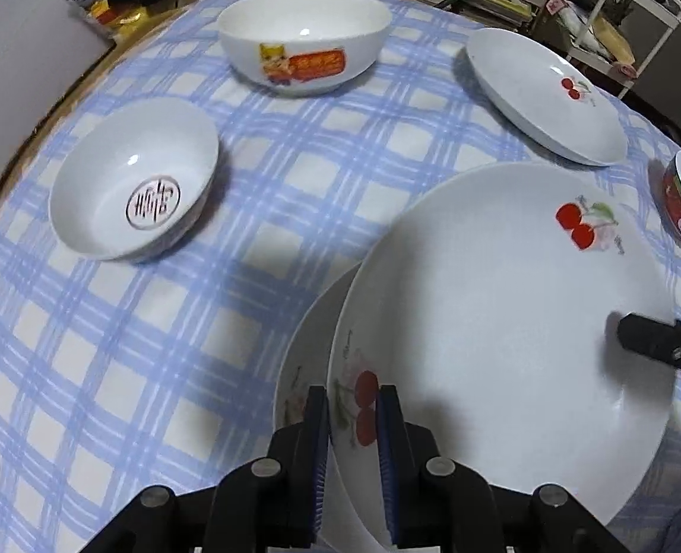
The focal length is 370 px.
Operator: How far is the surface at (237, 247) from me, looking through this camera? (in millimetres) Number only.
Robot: 214
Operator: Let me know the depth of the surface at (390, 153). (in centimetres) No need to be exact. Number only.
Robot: 25
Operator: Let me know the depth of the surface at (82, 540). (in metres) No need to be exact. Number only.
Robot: 0.14
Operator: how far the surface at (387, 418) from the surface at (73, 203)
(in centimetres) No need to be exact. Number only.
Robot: 22
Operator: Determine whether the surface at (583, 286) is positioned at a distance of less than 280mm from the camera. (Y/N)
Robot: Y
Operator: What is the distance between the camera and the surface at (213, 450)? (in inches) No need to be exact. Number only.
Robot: 7
